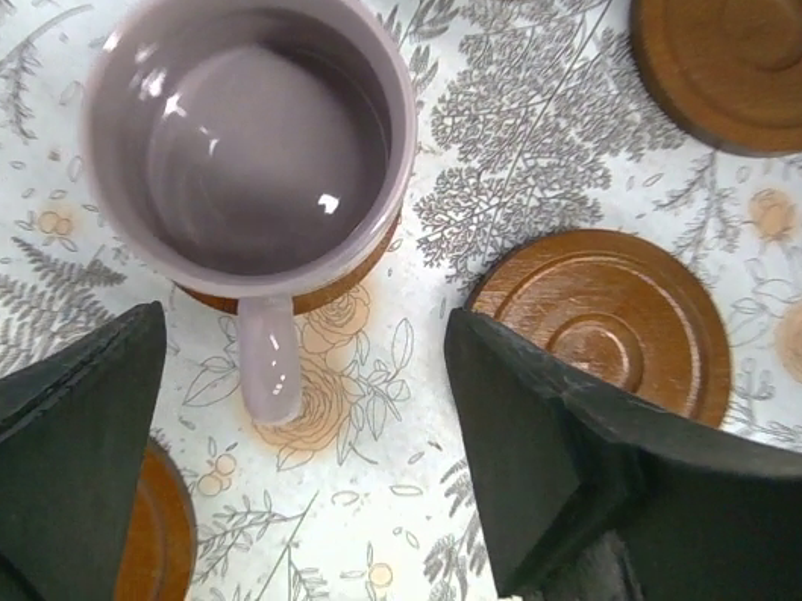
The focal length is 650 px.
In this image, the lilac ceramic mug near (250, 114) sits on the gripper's left.
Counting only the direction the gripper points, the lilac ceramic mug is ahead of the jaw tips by 8.1 centimeters.
